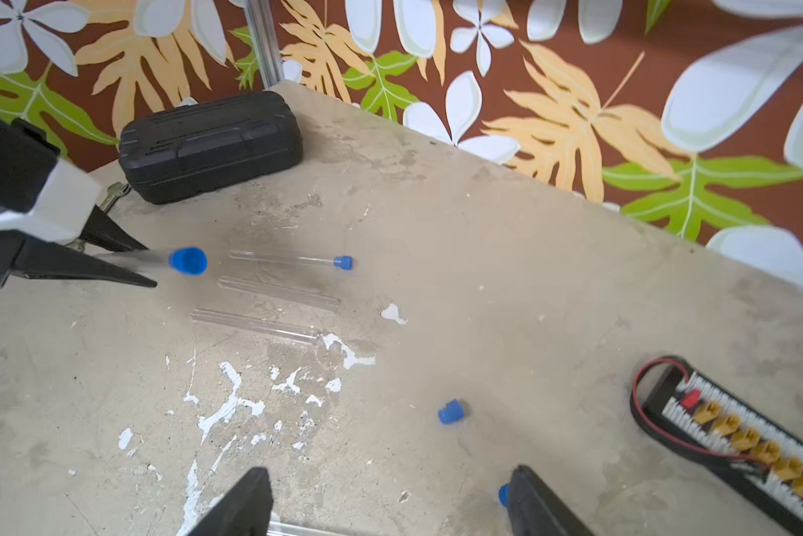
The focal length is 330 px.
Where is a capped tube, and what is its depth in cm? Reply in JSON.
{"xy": [288, 260], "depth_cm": 42.4}
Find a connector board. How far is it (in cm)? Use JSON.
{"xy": [757, 463], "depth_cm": 25.8}
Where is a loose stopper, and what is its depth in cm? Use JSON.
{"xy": [451, 413], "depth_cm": 29.5}
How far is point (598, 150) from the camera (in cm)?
45.7
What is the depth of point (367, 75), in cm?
62.5
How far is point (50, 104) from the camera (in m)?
0.519
